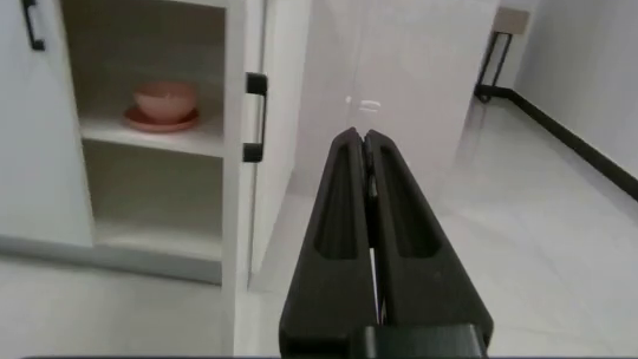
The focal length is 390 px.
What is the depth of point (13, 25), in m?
0.721
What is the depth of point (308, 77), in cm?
135.7
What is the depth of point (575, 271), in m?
1.255
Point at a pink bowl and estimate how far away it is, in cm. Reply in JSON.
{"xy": [165, 98], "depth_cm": 85.2}
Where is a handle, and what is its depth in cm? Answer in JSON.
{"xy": [28, 2], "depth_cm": 68.7}
